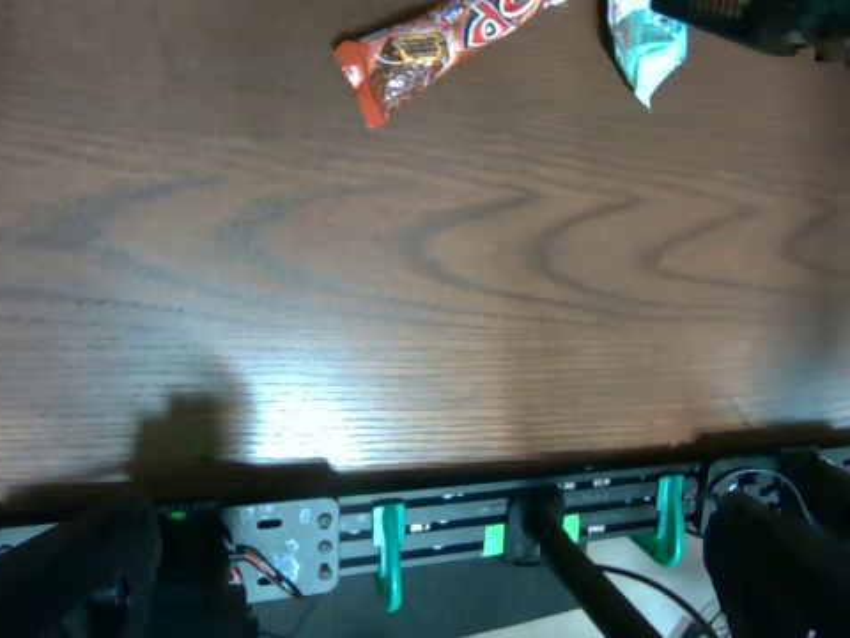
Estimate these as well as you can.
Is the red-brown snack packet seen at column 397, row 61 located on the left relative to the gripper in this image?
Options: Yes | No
Yes
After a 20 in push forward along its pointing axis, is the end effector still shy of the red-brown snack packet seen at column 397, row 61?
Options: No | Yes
No
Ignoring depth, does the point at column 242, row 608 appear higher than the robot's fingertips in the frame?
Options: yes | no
no
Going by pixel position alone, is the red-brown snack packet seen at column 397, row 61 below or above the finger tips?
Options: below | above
above
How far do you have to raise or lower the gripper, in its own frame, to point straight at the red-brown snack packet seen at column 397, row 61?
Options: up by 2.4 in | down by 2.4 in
up by 2.4 in
